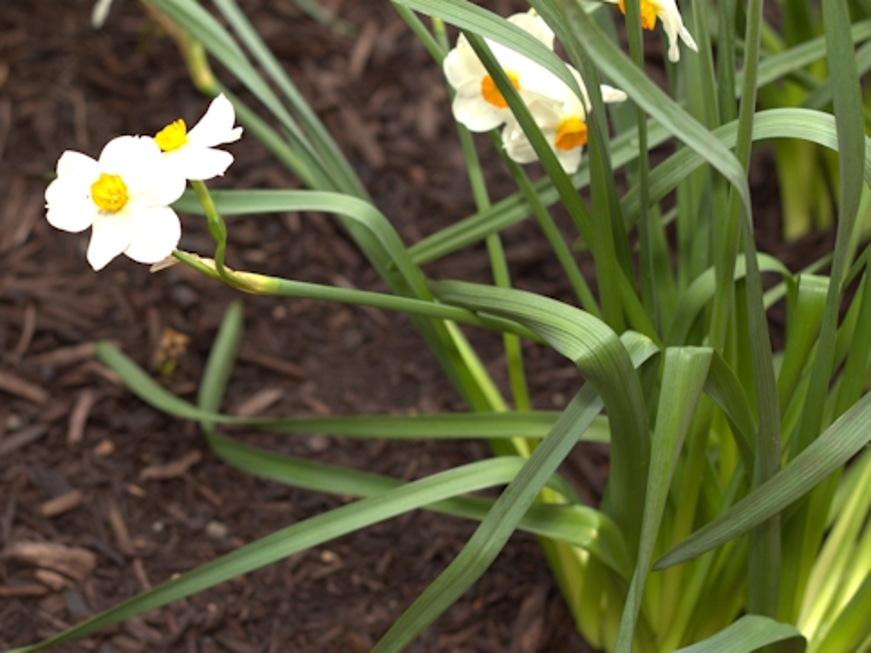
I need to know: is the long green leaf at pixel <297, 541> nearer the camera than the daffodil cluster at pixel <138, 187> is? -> No.
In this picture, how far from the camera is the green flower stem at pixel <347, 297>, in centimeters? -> About 52 centimeters.
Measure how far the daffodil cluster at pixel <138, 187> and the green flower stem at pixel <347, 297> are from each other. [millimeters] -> About 83 millimeters.
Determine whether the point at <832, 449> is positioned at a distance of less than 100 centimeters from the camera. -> Yes.
